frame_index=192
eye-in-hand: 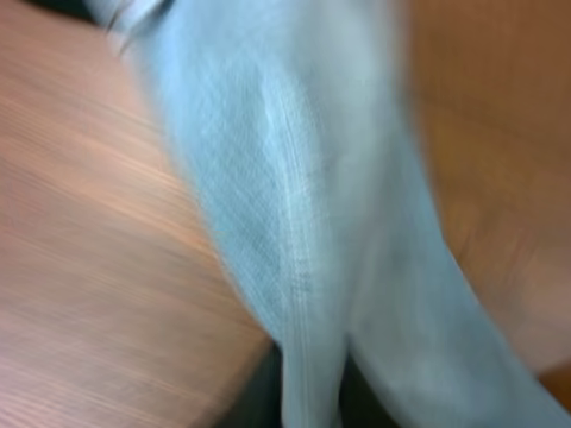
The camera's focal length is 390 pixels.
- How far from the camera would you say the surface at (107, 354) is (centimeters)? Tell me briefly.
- Estimated at 22.3 cm.
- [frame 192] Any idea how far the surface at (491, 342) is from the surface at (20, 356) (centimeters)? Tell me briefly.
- 26.8 cm
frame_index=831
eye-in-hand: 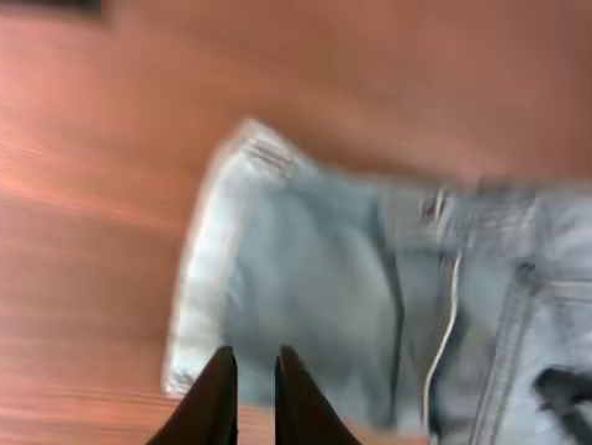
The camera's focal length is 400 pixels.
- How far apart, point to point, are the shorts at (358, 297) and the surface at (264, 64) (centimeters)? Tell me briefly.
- Just about 20.8 cm.
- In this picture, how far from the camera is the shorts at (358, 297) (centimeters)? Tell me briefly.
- Estimated at 35.9 cm.
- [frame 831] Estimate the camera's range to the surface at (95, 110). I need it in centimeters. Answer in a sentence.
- The surface at (95, 110) sits about 25.1 cm away.
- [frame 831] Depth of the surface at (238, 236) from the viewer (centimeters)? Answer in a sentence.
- Its depth is about 30.6 cm.
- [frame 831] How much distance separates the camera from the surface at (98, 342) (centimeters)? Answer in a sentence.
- That's 27.3 cm.
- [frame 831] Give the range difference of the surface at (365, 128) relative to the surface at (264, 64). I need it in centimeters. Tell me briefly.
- Around 4.6 cm deeper.
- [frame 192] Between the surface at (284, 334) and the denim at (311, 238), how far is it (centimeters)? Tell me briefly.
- Just about 5.6 cm.
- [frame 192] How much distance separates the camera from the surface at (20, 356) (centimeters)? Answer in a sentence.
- It's 22.5 cm away.
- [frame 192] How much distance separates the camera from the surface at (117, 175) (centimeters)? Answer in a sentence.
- It's about 22.8 cm away.
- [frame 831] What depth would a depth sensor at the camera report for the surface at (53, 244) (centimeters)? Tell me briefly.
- Somewhere near 25.1 cm.
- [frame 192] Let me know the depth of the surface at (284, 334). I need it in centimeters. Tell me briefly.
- Roughly 21.6 cm from the viewpoint.
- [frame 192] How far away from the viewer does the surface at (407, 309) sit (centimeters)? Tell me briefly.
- 21.7 cm, roughly.
